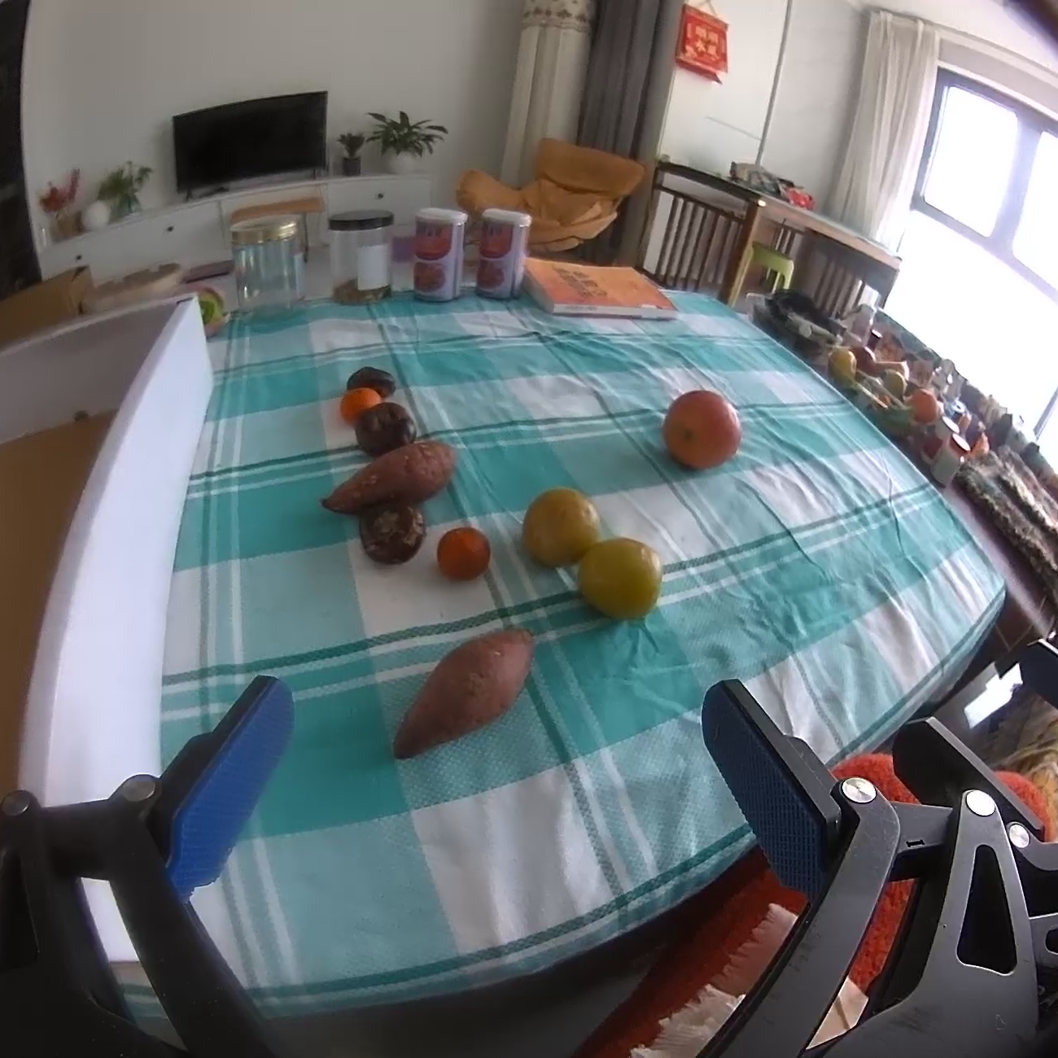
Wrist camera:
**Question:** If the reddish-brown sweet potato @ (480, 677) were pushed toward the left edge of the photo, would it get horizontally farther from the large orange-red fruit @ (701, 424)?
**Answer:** Yes

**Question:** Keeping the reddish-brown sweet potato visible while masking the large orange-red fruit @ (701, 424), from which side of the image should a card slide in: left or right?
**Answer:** Right

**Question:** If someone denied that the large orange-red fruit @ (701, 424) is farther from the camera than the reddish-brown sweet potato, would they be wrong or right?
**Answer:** Wrong

